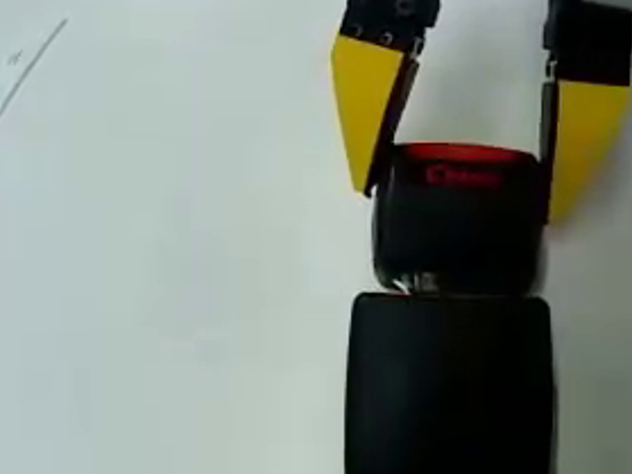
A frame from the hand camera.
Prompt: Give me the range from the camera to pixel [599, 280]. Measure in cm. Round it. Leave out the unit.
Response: 13

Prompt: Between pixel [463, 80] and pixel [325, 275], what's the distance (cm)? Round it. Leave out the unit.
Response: 10

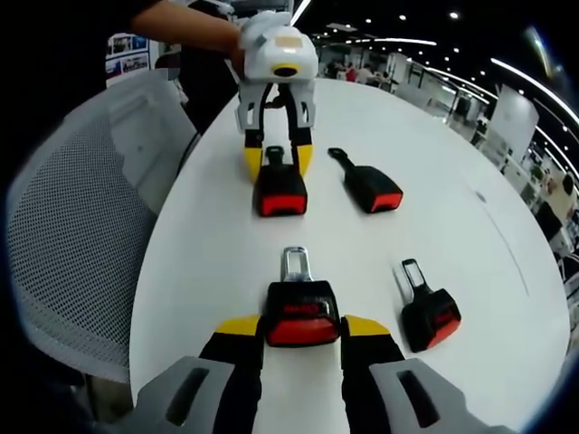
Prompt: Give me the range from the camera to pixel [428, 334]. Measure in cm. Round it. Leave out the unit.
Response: 10

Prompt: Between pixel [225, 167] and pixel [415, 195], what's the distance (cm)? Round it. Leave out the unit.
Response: 30

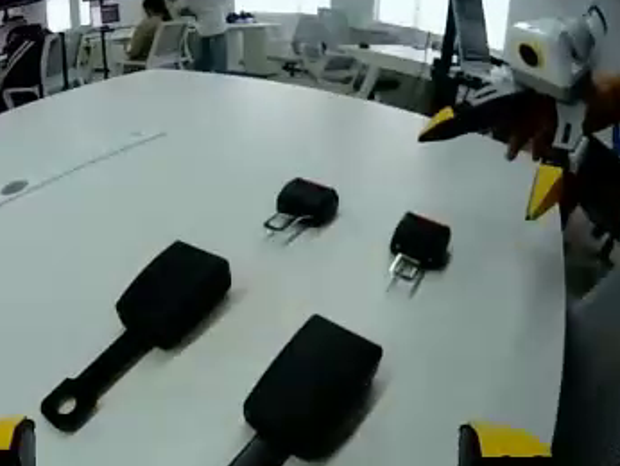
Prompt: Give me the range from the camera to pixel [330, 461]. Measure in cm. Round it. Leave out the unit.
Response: 18

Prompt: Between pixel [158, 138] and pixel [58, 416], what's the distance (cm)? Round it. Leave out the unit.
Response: 44

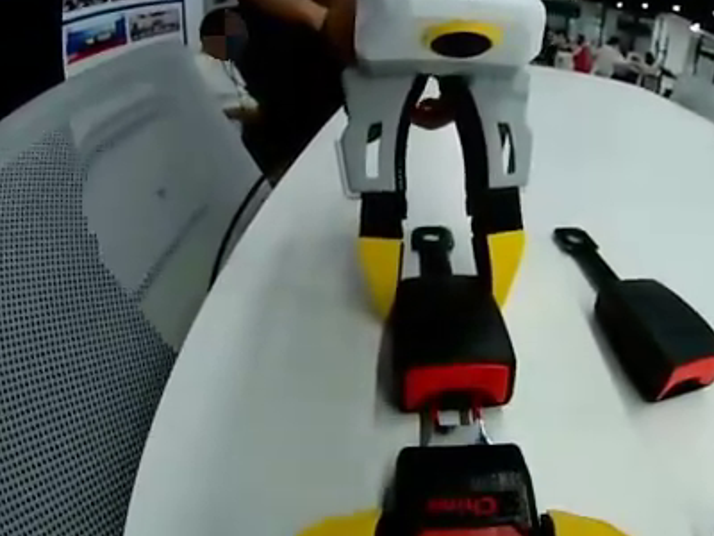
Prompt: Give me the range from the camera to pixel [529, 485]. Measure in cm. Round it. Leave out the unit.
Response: 10

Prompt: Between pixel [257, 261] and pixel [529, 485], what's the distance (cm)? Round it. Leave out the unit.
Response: 23

